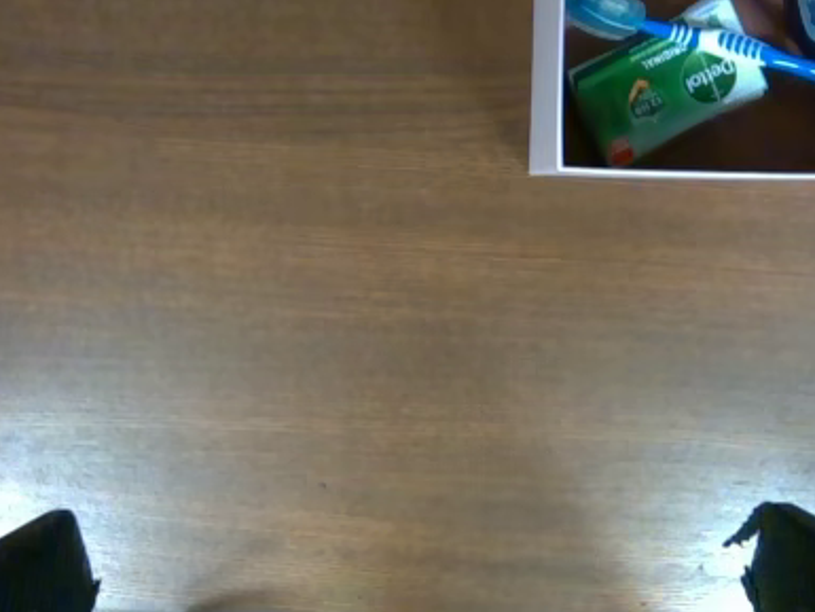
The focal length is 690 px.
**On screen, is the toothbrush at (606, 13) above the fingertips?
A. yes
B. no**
A.

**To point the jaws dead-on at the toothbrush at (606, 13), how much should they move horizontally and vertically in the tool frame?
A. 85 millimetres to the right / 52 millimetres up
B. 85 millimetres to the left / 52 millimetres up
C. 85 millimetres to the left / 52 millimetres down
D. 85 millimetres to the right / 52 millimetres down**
A.

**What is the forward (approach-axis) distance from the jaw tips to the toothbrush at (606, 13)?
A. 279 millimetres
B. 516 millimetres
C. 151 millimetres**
A.

